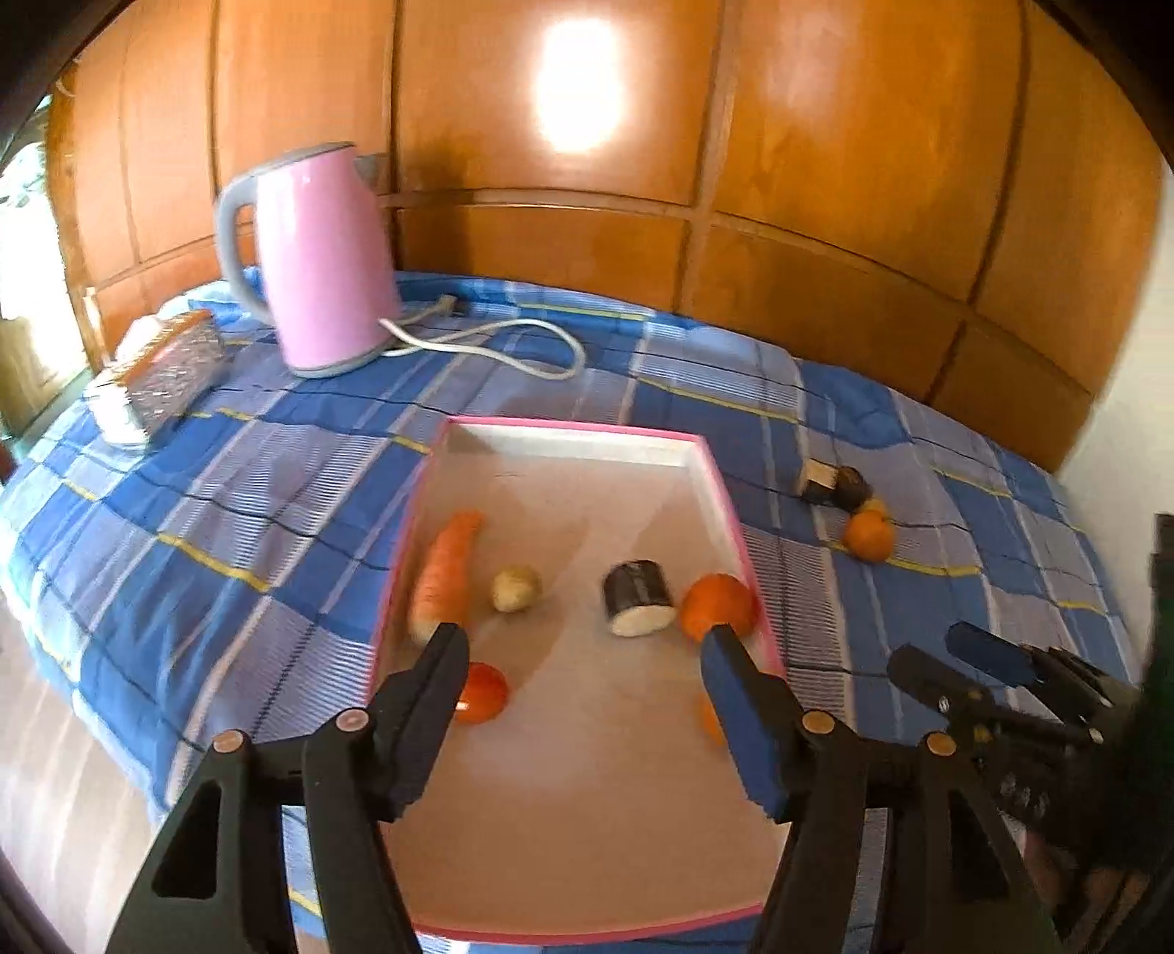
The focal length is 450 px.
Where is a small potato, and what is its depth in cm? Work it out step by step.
Pixel: (519, 584)
Edges: (491, 593), (541, 583)
Size in pixels = sqrt((541 - 491)**2 + (593 - 583)**2) = 51 px
Actual size ~ 2.6 cm
Depth = focal length * actual size / size in pixels = 450 * 2.6 / 51 = 22.9 cm
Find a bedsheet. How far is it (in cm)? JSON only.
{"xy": [197, 588], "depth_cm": 21.5}
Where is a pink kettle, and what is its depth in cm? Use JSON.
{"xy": [323, 256], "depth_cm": 32.3}
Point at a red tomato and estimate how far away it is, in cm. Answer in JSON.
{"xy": [483, 700], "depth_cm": 17.9}
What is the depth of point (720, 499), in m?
0.278
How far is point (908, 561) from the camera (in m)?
0.295
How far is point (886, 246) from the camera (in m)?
0.375
